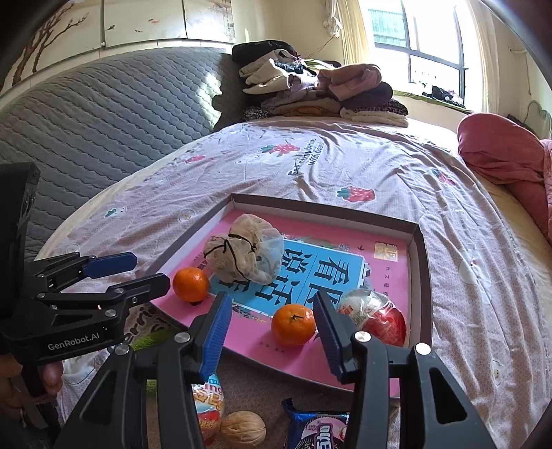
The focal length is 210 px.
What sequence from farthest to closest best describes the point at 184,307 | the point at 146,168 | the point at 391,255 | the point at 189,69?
1. the point at 189,69
2. the point at 146,168
3. the point at 391,255
4. the point at 184,307

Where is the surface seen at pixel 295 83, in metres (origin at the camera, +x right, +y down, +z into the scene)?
(0.121, -0.907, 0.967)

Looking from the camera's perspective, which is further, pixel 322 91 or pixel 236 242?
pixel 322 91

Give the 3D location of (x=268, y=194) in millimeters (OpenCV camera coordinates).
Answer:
(-10, -89, 391)

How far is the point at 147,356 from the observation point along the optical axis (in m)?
0.07

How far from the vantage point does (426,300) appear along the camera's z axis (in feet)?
0.53

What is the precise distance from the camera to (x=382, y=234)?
269 millimetres

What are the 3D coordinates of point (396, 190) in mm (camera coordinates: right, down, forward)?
(241, -101, 359)

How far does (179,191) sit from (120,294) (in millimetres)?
385

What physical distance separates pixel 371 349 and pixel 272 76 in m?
1.35

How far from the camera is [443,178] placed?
37.4 centimetres

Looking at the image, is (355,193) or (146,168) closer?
(355,193)

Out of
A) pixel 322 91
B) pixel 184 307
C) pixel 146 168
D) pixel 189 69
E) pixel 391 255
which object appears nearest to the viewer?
pixel 184 307

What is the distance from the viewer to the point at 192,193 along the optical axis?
1.400 feet

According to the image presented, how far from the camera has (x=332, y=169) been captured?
440 millimetres

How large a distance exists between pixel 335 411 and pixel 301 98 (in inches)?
52.18

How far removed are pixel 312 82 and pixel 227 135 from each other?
76.2cm

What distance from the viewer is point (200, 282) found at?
0.21 m

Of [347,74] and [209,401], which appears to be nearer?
[209,401]

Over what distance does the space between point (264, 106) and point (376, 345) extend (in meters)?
1.38

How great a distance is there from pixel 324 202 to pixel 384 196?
11.9cm

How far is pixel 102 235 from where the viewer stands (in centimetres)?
33.7

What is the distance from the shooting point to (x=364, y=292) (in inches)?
6.19
